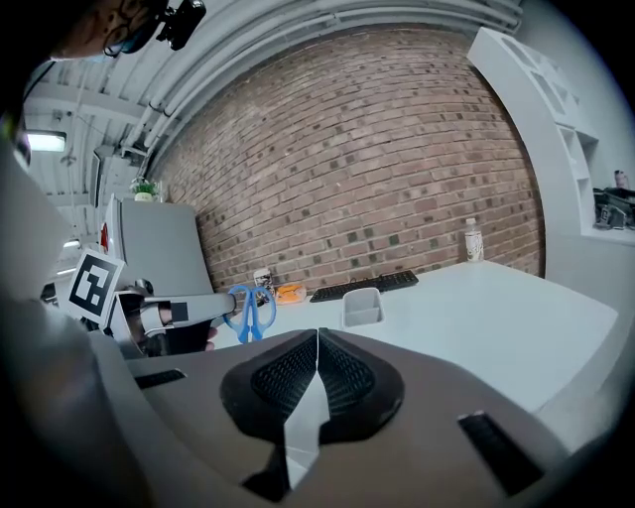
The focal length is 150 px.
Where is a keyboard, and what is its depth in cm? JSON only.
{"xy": [404, 279], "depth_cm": 51.1}
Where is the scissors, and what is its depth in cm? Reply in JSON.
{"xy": [256, 328], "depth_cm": 17.6}
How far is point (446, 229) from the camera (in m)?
0.538
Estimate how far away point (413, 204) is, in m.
0.567
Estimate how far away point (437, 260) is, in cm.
56.8
